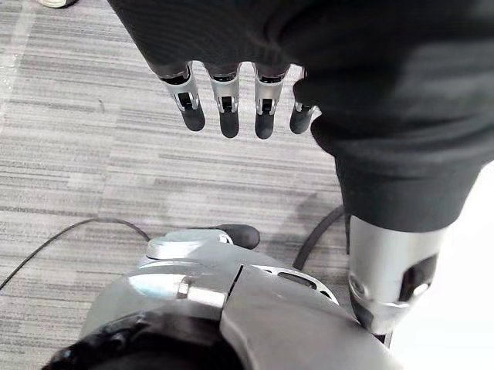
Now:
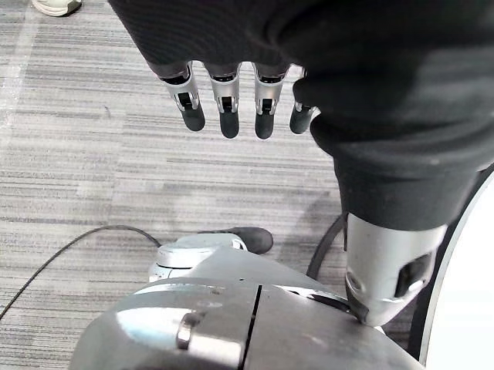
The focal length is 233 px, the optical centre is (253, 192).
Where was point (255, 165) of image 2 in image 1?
[246, 164]
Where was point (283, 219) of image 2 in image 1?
[271, 218]
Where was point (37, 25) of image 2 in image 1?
[34, 16]
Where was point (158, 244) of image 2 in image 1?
[147, 238]
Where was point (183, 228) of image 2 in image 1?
[172, 223]
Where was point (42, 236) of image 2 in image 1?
[31, 225]
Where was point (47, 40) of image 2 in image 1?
[43, 31]
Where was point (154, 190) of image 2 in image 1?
[145, 184]
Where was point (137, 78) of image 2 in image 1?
[133, 73]
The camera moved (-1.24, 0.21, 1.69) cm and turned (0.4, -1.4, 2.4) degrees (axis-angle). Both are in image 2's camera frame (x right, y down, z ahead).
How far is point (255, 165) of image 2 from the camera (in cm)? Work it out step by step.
Same point in image 1: (246, 164)
Lens distortion: small
Without the rotation = (246, 164) rotated by (-0.4, 1.4, -2.4) degrees = (251, 166)
Disparity in x = 251 - 255 = -4 px, too small to triangulate
Depth by eye ≈ 60.5 cm
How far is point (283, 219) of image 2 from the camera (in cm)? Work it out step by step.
Same point in image 1: (271, 218)
Lens distortion: small
Without the rotation = (271, 218) rotated by (-0.4, 1.4, -2.4) degrees = (278, 219)
Disparity in x = 278 - 283 = -5 px, too small to triangulate
Depth by eye ≈ 58.7 cm
